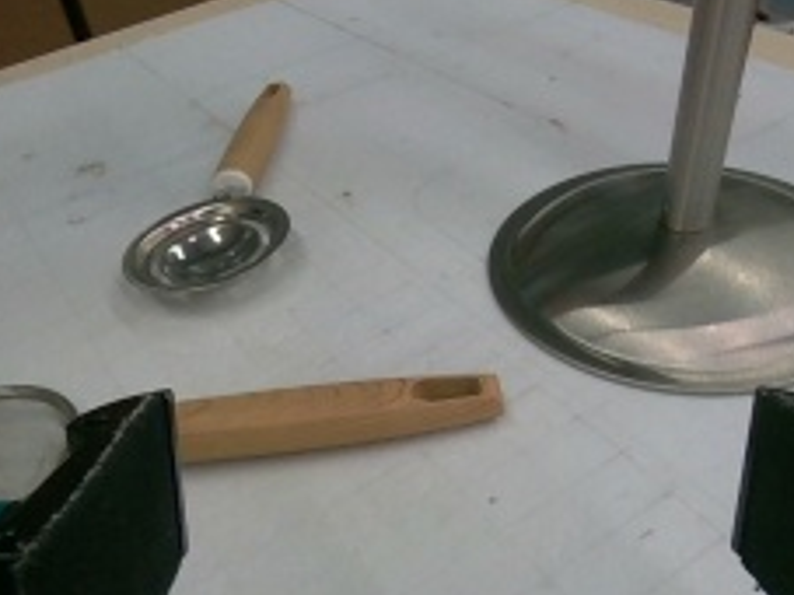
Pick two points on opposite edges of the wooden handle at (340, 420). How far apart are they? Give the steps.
Actual size ≈ 1.8 cm
Opposite edges: (337, 386), (343, 442)
Apparent size = √((343 - 337)² + (442 - 386)²) = 56 px
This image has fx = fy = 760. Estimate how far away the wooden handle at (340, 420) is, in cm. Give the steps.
Distance = focal length · actual size / apparent size = 760 · 1.8 / 56 = 24.4 cm
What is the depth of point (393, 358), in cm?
27.7
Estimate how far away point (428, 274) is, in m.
0.31
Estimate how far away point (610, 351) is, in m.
0.26
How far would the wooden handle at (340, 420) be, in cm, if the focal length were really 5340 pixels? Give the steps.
Distance = focal length · actual size / apparent size = 5340 · 1.8 / 56 = 171.6 cm
